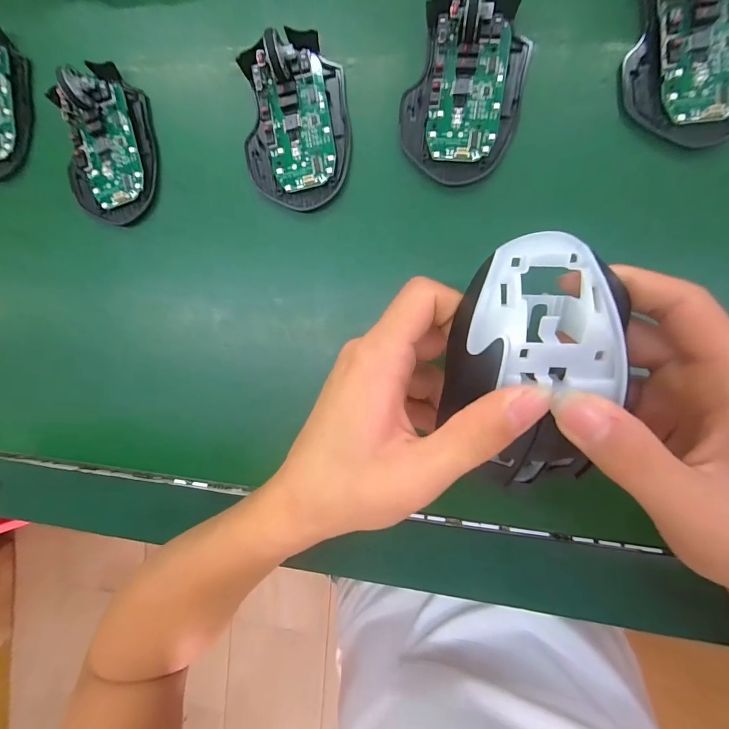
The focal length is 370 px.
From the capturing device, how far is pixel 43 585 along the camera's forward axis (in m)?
1.327

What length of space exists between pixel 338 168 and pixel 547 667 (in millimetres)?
385

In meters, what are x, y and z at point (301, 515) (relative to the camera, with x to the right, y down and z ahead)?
(-0.027, 0.064, 0.157)

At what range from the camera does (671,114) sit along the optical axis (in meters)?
0.220

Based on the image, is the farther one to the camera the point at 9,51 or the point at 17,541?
the point at 17,541

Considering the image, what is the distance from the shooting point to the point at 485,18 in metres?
0.228

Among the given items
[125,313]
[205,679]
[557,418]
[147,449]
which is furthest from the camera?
[205,679]

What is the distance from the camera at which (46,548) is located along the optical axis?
1307 mm

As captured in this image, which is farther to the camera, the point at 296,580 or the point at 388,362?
the point at 296,580

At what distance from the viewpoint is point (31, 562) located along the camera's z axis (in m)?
1.284

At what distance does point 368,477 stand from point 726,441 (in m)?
0.126

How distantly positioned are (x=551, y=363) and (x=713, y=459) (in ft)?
0.204

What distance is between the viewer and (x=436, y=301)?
15.9cm

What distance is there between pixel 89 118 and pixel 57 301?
468 mm

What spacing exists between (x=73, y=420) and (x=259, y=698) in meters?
1.067

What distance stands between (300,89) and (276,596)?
1342mm

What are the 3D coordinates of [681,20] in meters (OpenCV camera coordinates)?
(0.183, -0.199, 0.213)

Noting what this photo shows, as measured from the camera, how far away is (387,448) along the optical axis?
0.144 metres

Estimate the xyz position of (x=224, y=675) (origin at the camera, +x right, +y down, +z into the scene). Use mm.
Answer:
(-434, 966, 1144)

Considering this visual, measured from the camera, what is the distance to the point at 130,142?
27.5 centimetres

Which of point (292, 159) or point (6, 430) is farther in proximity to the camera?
point (6, 430)

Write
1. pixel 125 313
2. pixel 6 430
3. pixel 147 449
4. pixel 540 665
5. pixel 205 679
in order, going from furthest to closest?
pixel 205 679 → pixel 147 449 → pixel 125 313 → pixel 6 430 → pixel 540 665

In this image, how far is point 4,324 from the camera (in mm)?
564
